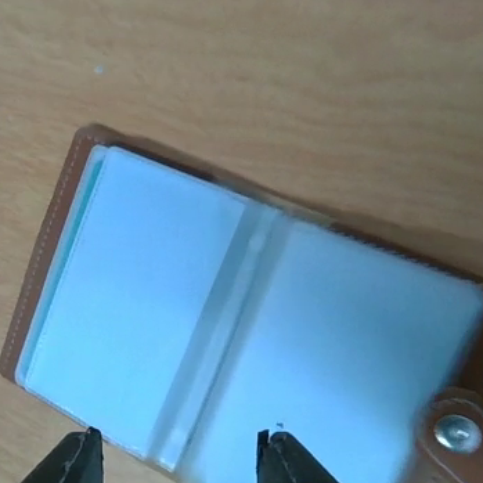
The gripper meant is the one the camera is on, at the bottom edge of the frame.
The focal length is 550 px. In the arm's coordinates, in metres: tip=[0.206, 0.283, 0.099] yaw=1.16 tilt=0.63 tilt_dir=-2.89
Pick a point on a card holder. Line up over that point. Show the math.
Card holder: pixel (263, 354)
Going straight down, the gripper lands at: (278, 390)
Offset right in the picture ≈ -0.004 m
Offset up in the picture ≈ 0.009 m
Picture right, in the arm's axes = (cos(yaw), sin(yaw)) = (cos(1.16), sin(1.16)) = (0.399, 0.917)
Picture up, in the arm's axes = (-sin(yaw), cos(yaw)) = (-0.917, 0.399)
Move = offset right × picture right + offset up × picture up = -0.004 × (0.399, 0.917) + 0.009 × (-0.917, 0.399) = (-0.010, 0.000) m
New position = tip + move = (0.206, 0.283) + (-0.010, 0.000) = (0.196, 0.283) m
Distance to move = √((-0.010)² + 0.000²) = 0.010 m
Lined up before the move (within 0.02 m)? 0.010 < 0.02, so yes
